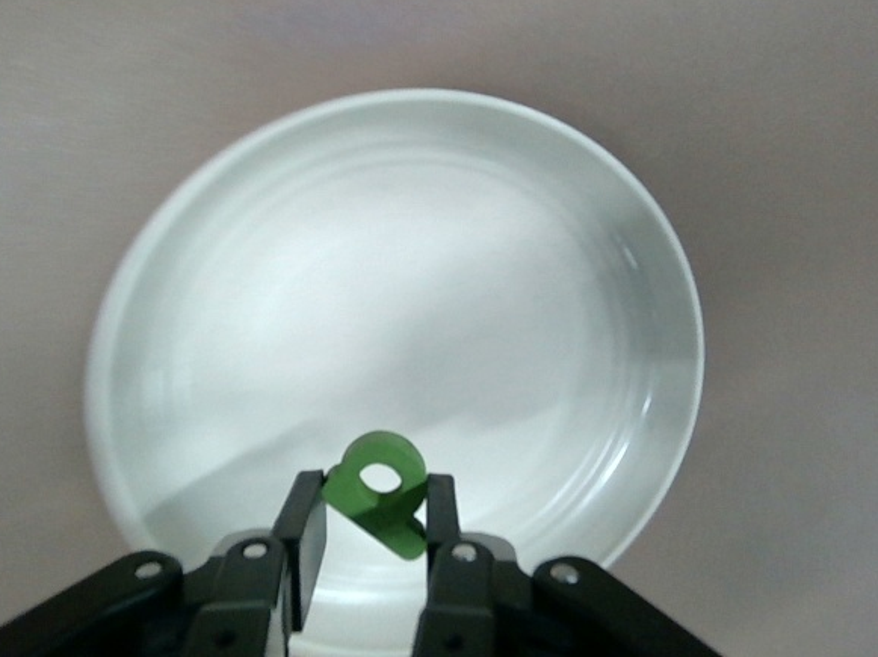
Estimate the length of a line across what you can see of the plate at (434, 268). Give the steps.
True size: about 18.9 cm
Edge pixels: (96, 327), (700, 330)
Apparent size = sqrt((700 - 96)^2 + (330 - 327)^2) = 604 px
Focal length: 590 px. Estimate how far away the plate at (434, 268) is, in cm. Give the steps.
Distance = focal length * true size / apparent size = 590 * 18.9 / 604 = 18.5 cm
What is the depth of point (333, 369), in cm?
20.1
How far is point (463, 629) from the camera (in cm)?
9.0
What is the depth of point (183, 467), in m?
0.194
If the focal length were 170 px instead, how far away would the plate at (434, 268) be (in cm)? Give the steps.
Distance = focal length * true size / apparent size = 170 * 18.9 / 604 = 5.3 cm
